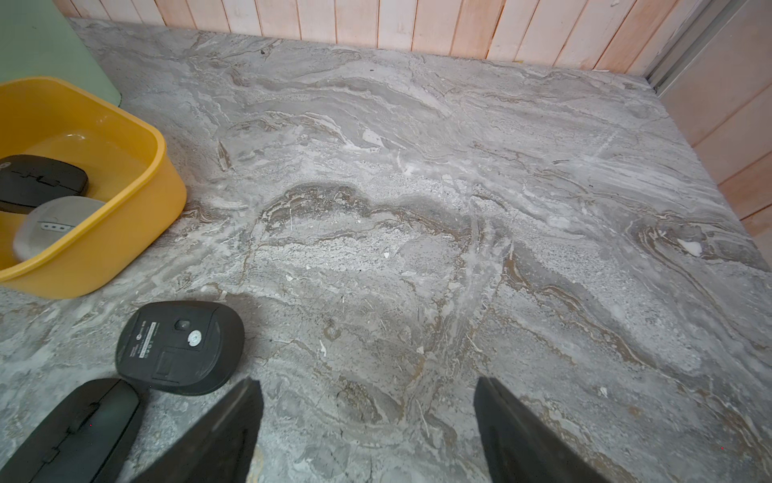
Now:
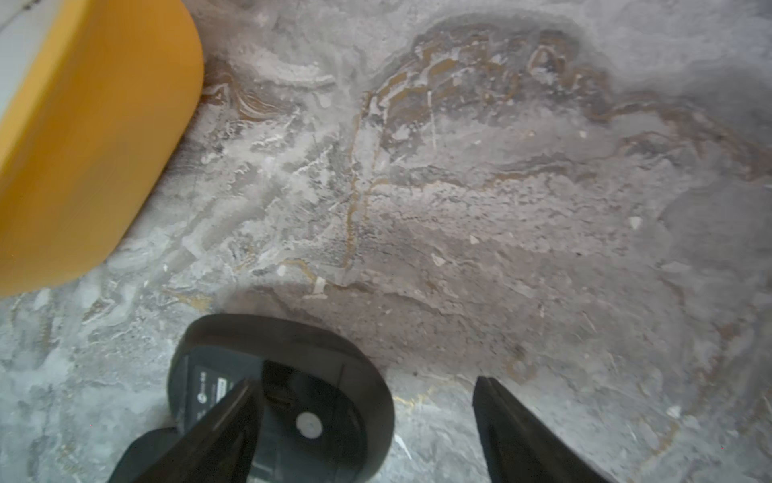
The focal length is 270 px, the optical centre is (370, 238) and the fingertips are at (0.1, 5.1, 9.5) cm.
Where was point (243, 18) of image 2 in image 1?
[211, 187]
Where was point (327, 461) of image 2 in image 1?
[200, 357]
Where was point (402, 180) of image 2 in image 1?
[274, 243]
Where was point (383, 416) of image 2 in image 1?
[236, 335]
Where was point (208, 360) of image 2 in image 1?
[149, 315]
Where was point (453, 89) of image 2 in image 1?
[301, 207]
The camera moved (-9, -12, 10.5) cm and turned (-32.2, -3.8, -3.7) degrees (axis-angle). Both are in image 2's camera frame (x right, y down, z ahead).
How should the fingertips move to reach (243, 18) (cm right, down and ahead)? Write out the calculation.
Match in image 1: (211, 187)
Lens distortion: small
Corrected for the turn = (211, 187) rotated by (32.2, 3.8, 3.7) degrees = (195, -20)
Disparity in x = 195 - 243 = -48 px
Pixels from centre = 195 - 370 = -175 px
Depth = (focal length · move right - pixels from centre · move ahead) / disparity = (270 · (-9) - (-175) · 10.5) / (-48) = (-2430 - (-1837.5)) / (-48) = -592.5 / (-48) = 12.3 cm
Right of the camera ≈ -5.8 cm
Down from the camera ≈ -9.3 cm
From the fingertips = (right, down, depth) - fingertips = (-5.8, -9.3, 12.3) - (0.1, 5.1, 9.5) = (-5.9, -14.4, 2.8) cm
Is that point where the fingertips would close? no
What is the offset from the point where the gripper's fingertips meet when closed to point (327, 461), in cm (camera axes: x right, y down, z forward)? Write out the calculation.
Match in image 1: (200, 357)
Lens distortion: small
Corrected for the turn = (200, 357) rotated by (32.2, 3.8, 3.7) degrees = (232, 187)
Disparity in y = 187 - 461 = -274 px
Pixels from centre = 187 - 238 = -51 px
Depth = (focal length · move down - pixels from centre · move ahead) / disparity = (270 · (-12) - (-51) · 10.5) / (-274) = (-3240 - (-535.5)) / (-274) = -2704.5 / (-274) = 9.9 cm
Right of the camera ≈ -1.5 cm
Down from the camera ≈ 7.6 cm
From the fingertips = (right, down, depth) - fingertips = (-1.5, 7.6, 9.9) - (0.1, 5.1, 9.5) = (-1.6, 2.5, 0.4) cm
Is that point where the fingertips would close? no
